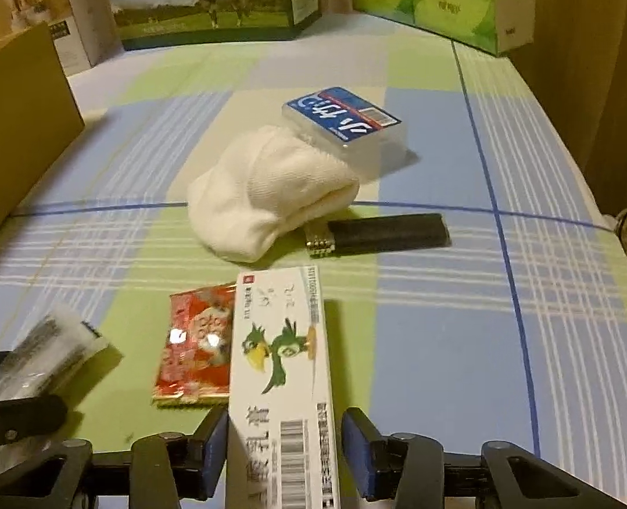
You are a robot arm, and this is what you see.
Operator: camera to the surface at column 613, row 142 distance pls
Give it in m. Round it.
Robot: About 0.66 m
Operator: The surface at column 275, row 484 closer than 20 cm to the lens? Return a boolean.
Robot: True
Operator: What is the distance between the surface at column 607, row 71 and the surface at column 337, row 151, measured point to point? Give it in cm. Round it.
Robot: About 62 cm
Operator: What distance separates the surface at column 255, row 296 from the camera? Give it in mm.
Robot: About 166 mm
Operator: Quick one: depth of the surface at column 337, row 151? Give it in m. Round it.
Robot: About 0.28 m
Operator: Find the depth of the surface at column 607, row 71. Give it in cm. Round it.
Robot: About 57 cm
